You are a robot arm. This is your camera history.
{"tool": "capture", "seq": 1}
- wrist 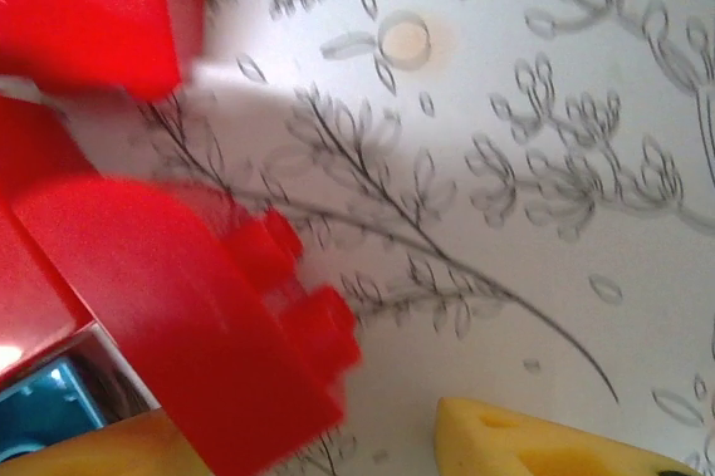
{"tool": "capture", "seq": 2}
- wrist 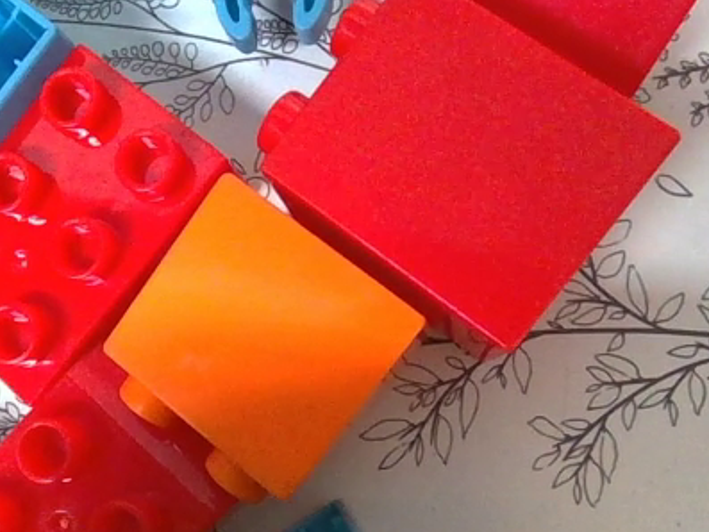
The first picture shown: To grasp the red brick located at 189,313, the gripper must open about 1.6 in.
